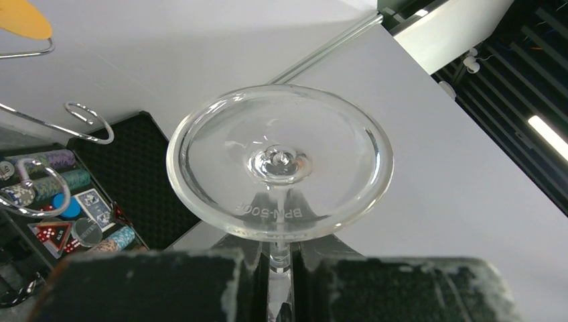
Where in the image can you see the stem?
(280,265)

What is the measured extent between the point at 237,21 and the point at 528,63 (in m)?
2.126

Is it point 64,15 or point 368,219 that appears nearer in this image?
point 64,15

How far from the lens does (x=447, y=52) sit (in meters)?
1.797

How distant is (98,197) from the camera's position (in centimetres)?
61.7

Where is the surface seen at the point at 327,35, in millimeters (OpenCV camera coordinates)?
(123, -403, 918)

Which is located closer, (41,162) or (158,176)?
(41,162)

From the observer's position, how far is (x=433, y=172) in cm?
78.8

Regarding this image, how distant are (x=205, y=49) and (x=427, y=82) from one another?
0.635 metres

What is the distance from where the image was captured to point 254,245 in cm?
8.2

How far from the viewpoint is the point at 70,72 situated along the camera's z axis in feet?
1.953

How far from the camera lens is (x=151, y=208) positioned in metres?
0.720

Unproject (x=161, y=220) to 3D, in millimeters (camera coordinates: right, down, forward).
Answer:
(-319, 146, 726)

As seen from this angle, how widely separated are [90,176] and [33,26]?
1.517 ft

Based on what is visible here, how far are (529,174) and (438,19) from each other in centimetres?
184.8

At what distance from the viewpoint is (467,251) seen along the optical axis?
0.722 m

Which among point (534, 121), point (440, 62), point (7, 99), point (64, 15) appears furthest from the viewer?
point (534, 121)

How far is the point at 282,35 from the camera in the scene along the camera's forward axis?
819mm
